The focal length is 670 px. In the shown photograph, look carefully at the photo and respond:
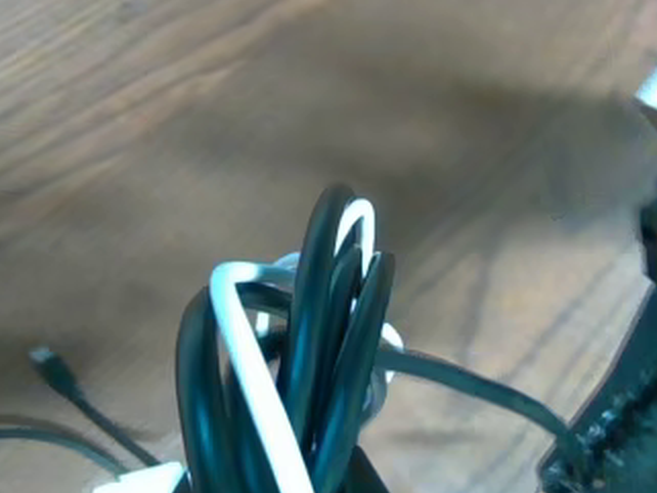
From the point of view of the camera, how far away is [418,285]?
382 millimetres

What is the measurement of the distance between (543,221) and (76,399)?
290 millimetres

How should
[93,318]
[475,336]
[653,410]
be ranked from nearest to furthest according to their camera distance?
1. [653,410]
2. [93,318]
3. [475,336]

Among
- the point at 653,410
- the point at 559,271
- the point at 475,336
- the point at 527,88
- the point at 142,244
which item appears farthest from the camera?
the point at 527,88

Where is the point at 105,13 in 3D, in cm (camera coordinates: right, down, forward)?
(-13.8, -14.4, 39.6)

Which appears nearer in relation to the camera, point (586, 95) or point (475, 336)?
point (475, 336)

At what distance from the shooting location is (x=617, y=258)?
1.395 feet

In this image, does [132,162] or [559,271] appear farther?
[559,271]

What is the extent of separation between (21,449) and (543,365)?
10.89 inches

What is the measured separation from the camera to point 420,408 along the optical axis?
1.165 feet

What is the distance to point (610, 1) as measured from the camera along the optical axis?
1.700ft

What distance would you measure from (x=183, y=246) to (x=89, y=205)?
55 mm

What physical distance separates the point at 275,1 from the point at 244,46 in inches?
1.76

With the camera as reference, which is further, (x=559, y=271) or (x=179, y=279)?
(x=559, y=271)

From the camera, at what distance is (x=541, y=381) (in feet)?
1.244

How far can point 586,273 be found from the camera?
1.362ft

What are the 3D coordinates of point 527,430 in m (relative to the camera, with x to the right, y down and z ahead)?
(0.106, 0.099, 0.366)

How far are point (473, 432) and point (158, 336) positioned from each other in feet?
0.565

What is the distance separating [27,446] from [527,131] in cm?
35.0

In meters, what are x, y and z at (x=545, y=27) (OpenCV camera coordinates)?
(0.157, -0.159, 0.488)

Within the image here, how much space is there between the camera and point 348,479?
0.257ft

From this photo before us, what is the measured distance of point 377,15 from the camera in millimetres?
452

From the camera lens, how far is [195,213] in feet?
1.189
